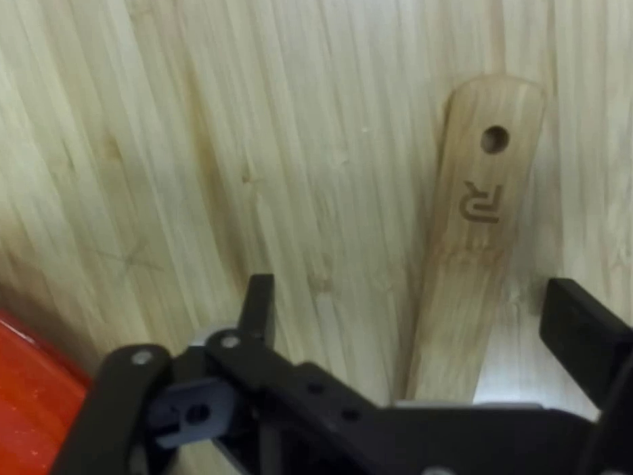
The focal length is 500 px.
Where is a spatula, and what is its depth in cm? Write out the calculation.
Pixel: (468, 292)
Opposite edges: (430, 232), (513, 246)
Apparent size = sqrt((513 - 430)^2 + (246 - 232)^2) = 84 px
Physical size ≈ 2.4 cm
Distance from the camera = focal length * physical size / apparent size = 500 * 2.4 / 84 = 14.3 cm
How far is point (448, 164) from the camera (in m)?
0.142
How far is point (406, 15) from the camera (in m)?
0.136
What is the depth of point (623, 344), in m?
0.123
